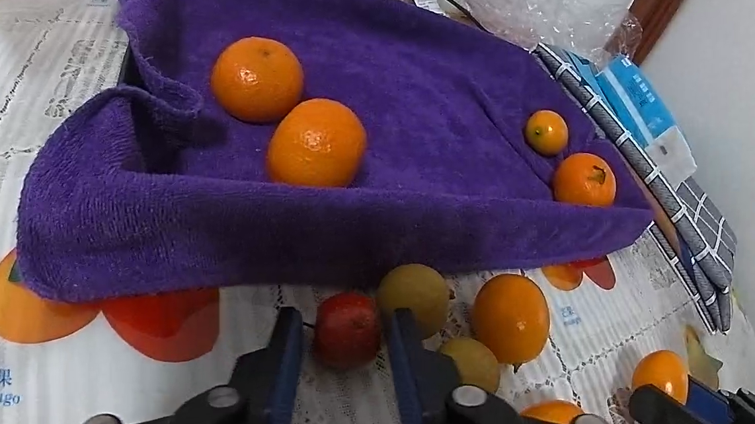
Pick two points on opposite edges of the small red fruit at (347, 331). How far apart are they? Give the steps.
Physical span ≈ 2.4 cm
Endpoints: (347, 292), (347, 370)
Span in the image = 370 − 292 = 78 px
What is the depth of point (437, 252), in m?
0.150
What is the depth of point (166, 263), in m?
0.112
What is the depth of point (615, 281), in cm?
22.3
